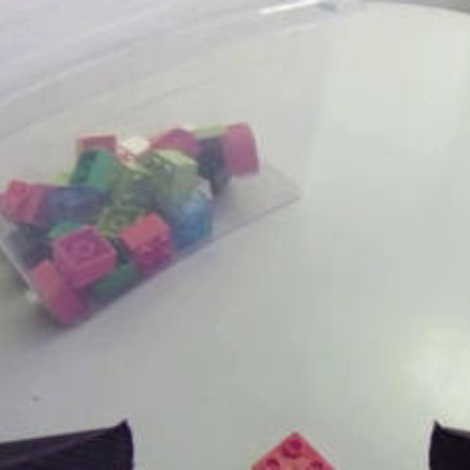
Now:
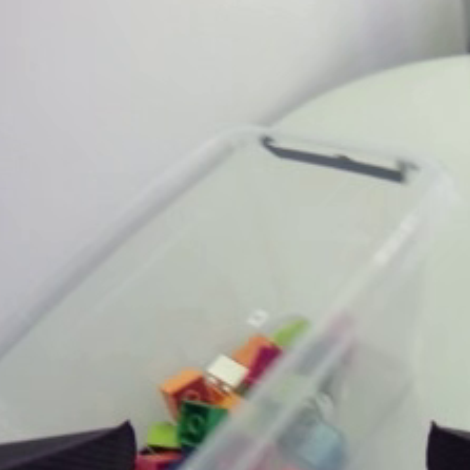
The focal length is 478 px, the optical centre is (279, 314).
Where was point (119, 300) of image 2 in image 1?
[69, 49]
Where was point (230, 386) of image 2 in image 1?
[133, 155]
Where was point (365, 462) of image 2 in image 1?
[227, 247]
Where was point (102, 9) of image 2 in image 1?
out of view
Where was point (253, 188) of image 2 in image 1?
[214, 7]
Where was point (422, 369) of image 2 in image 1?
[310, 195]
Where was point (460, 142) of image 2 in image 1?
[431, 64]
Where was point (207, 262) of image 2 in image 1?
[154, 50]
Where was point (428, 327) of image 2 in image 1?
[331, 170]
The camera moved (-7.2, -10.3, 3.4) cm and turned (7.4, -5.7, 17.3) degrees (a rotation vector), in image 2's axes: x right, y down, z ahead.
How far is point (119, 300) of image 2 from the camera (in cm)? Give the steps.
Same point in image 1: (69, 49)
Lens distortion: too large to triangulate
Depth by eye ≈ 31.4 cm
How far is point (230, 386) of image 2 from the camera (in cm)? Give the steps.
Same point in image 1: (133, 155)
Lens distortion: too large to triangulate
Depth by eye ≈ 36.5 cm
